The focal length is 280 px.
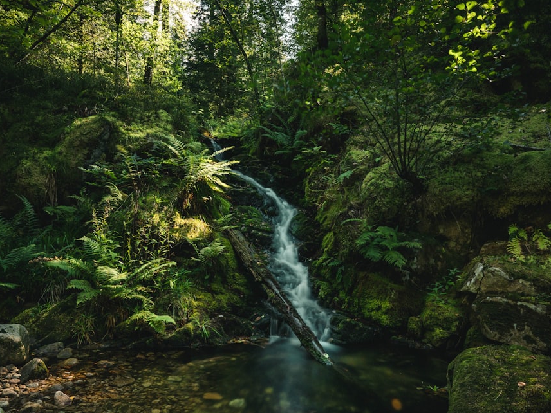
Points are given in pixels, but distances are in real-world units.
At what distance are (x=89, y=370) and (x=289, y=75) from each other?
1189cm

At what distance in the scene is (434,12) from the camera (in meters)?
3.93

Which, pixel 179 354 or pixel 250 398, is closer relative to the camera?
pixel 250 398

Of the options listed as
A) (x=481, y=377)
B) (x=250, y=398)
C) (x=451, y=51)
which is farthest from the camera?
(x=451, y=51)

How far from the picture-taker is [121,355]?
3786 mm

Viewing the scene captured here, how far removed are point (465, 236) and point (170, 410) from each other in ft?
16.6

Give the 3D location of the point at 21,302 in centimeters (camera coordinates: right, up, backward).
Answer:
(-394, -149, -433)

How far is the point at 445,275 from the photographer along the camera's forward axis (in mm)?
4850

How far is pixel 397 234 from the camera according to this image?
5107 millimetres

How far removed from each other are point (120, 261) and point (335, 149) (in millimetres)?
6322

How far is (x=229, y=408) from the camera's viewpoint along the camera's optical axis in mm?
2978

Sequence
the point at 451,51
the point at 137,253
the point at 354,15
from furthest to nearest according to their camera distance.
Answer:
the point at 354,15
the point at 137,253
the point at 451,51

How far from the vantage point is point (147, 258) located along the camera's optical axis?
16.1 ft

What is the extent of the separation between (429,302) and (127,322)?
187 inches

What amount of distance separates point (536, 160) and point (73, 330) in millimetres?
7551

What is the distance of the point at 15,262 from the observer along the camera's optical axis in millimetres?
4299

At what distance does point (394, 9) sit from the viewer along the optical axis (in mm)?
5693

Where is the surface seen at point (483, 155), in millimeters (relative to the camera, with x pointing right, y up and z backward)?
(3854, 947, -5244)

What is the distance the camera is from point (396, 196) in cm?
551

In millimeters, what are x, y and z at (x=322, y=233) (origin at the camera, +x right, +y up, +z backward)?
(1131, -649, -6841)

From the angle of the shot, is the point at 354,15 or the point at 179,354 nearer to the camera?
the point at 179,354

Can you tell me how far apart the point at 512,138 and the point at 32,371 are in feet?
27.4

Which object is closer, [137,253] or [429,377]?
[429,377]
